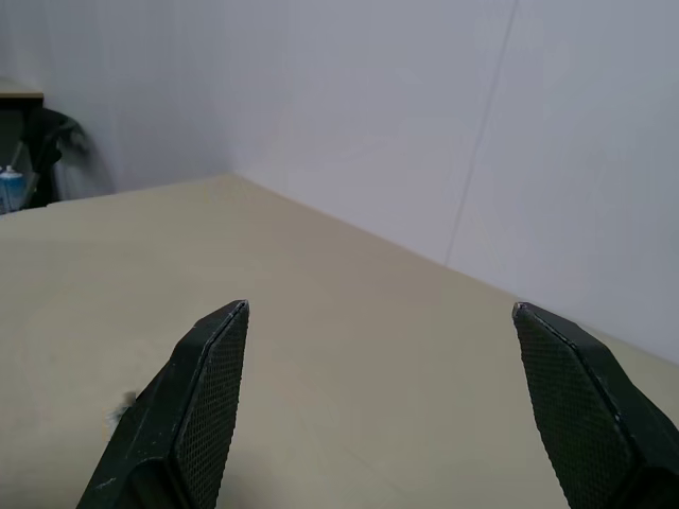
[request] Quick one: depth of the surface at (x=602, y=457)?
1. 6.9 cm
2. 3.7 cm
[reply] 1.
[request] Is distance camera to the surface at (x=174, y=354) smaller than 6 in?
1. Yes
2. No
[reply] 1.
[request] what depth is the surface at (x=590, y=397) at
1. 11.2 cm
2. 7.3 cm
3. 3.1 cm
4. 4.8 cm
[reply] 2.
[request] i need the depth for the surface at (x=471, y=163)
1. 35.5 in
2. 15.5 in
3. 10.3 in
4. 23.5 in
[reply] 4.
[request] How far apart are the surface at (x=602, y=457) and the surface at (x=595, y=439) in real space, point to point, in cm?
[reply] 0.3 cm.
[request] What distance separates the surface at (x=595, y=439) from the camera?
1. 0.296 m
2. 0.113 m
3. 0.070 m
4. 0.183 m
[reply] 3.
